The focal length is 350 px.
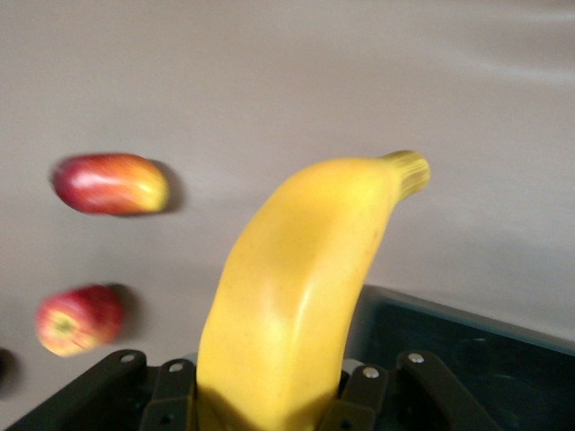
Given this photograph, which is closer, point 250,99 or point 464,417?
point 464,417

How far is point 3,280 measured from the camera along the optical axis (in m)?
0.412

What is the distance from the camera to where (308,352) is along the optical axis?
93mm

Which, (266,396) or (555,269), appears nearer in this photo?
(266,396)

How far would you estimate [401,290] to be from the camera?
0.362 metres

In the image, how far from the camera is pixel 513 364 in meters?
0.257

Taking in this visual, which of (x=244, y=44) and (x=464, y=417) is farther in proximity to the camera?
(x=244, y=44)

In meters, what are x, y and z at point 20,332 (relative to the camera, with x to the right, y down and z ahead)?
(-0.322, 0.135, 0.411)

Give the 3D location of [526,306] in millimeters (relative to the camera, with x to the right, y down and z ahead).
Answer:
(238, 88, 349)

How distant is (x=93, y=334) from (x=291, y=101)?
1.021 ft

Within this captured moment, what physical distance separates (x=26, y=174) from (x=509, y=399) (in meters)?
0.531

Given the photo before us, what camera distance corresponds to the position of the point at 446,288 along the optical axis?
35.7 centimetres

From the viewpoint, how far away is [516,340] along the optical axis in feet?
0.842

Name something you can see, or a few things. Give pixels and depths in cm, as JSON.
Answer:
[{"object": "box", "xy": [467, 350], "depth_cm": 26.1}, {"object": "apple", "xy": [80, 320], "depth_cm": 33.7}, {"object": "banana", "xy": [305, 279], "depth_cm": 9.5}]

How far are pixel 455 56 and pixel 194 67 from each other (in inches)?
10.86

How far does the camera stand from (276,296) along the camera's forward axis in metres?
0.093

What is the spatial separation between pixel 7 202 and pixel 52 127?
0.106 m

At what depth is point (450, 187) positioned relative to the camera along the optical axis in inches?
14.00
